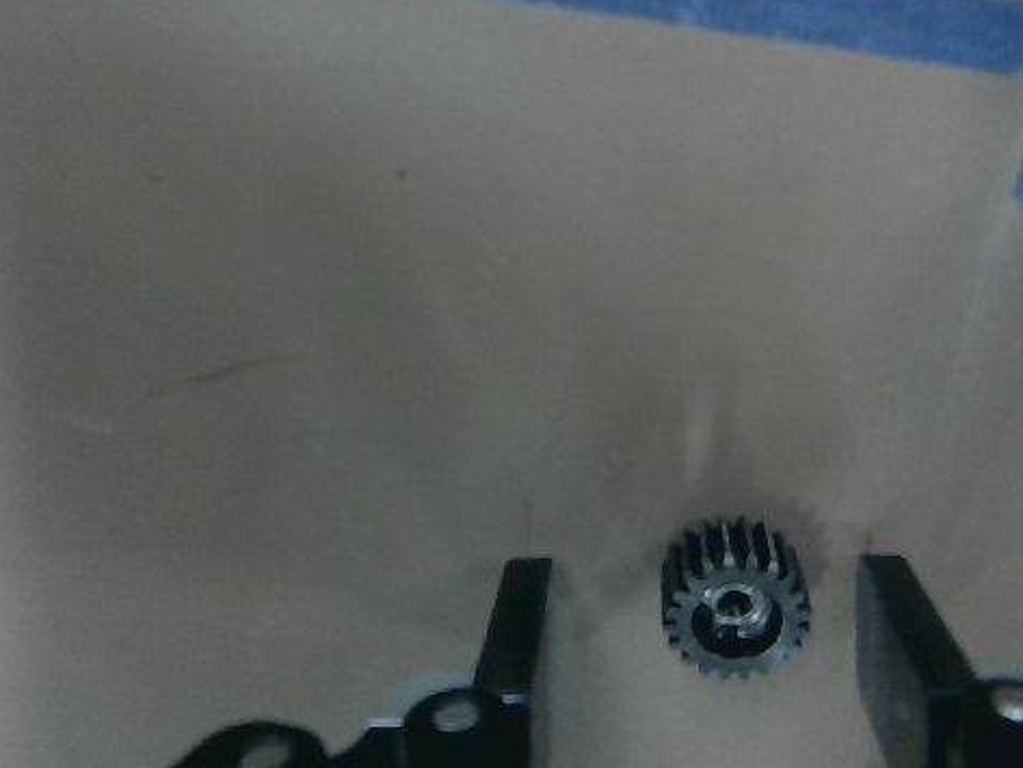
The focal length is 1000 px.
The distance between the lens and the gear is 0.151 metres.
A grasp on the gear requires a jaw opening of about 0.021 metres.
